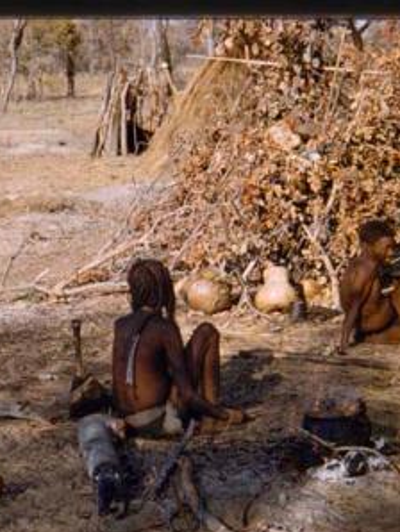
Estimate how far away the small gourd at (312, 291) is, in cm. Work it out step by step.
Edge pixels: (300, 287), (326, 287)
Actual size ≈ 19.9 cm
Apparent size = 326 - 300 = 26 px
Focal length ≈ 990 px
Depth = focal length * actual size / apparent size = 990 * 19.9 / 26 = 757.7 cm
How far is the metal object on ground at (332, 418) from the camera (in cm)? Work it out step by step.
Edge pixels: (300, 422), (371, 422)
Actual size ≈ 31.4 cm
Apparent size = 371 - 300 = 71 px
Depth = focal length * actual size / apparent size = 990 * 31.4 / 71 = 437.8 cm
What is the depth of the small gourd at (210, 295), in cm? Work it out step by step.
Edge pixels: (183, 295), (231, 295)
Actual size ≈ 36.5 cm
Apparent size = 231 - 183 = 48 px
Depth = focal length * actual size / apparent size = 990 * 36.5 / 48 = 752.8 cm
